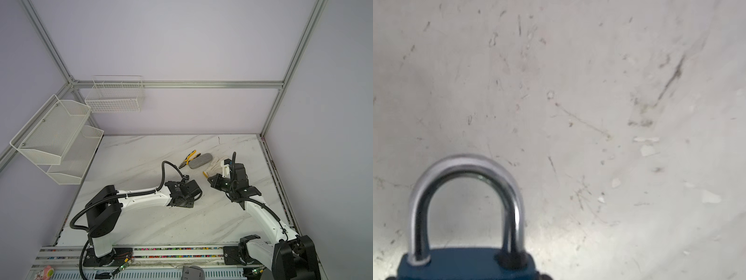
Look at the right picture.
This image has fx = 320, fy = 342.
the chrome shackle seen at (420, 221) depth from viewpoint:
8.1 cm.
the white marble table seen at (714, 54) depth from viewpoint:
15.7 cm.
the surface at (557, 230) depth from viewpoint:
14.5 cm.
the surface at (457, 93) depth from viewpoint:
12.3 cm.
